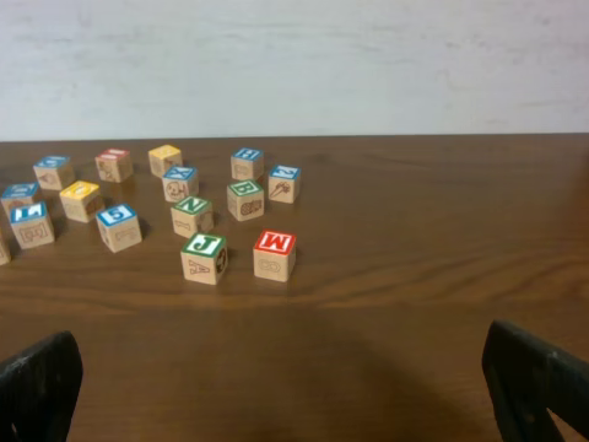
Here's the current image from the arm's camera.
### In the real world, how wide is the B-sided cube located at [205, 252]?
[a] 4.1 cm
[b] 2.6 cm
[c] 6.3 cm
[a]

